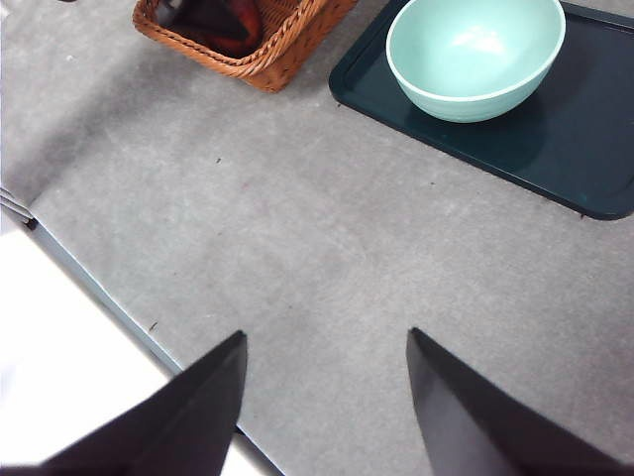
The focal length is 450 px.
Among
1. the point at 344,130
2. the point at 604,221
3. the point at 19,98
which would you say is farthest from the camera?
the point at 19,98

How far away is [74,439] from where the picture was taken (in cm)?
34.1

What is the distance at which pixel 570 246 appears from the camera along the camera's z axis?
0.30m

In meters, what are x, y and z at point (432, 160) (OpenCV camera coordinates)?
(0.085, -0.060, 0.352)

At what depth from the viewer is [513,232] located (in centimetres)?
31.0

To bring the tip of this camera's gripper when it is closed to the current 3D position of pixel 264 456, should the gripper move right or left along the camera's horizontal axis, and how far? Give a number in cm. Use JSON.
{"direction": "left", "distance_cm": 4.2}

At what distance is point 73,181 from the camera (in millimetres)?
461

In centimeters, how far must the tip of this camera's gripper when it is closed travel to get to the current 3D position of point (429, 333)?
19.2

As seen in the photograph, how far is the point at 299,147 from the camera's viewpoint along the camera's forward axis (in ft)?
1.29

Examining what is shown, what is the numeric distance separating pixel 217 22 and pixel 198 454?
415mm

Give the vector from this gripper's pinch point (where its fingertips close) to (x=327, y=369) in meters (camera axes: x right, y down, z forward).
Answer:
(0.001, 0.062, 0.186)

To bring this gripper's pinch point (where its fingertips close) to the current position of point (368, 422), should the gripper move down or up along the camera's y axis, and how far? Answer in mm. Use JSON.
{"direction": "down", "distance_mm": 90}

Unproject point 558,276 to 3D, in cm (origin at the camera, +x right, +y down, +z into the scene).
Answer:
(15.1, 2.5, 29.1)

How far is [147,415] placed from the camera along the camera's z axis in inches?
3.16

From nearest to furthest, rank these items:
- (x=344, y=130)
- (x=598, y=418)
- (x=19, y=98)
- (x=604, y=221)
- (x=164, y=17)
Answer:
1. (x=598, y=418)
2. (x=604, y=221)
3. (x=344, y=130)
4. (x=164, y=17)
5. (x=19, y=98)

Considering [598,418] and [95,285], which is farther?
[95,285]

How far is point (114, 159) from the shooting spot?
0.46m

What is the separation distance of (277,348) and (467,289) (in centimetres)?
14.0

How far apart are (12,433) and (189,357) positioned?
0.540ft

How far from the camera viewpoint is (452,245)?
0.32m

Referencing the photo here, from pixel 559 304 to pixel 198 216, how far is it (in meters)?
0.29

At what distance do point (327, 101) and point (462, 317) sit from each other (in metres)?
0.23

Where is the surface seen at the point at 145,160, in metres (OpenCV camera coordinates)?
(-0.178, -0.076, 0.444)

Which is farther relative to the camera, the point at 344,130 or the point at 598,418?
the point at 344,130

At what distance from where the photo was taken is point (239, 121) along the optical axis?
42.9 centimetres

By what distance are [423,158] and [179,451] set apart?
31.1 cm

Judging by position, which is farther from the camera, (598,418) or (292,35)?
(292,35)
